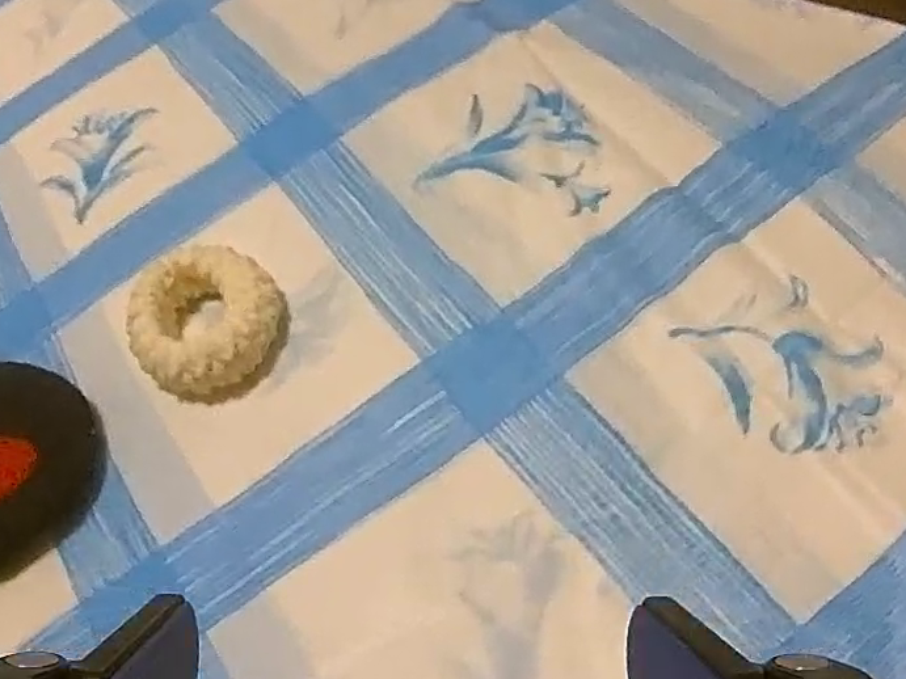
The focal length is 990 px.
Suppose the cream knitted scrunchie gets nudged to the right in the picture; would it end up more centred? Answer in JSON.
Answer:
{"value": "yes"}
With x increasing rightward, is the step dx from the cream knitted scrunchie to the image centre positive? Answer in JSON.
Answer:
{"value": "yes"}
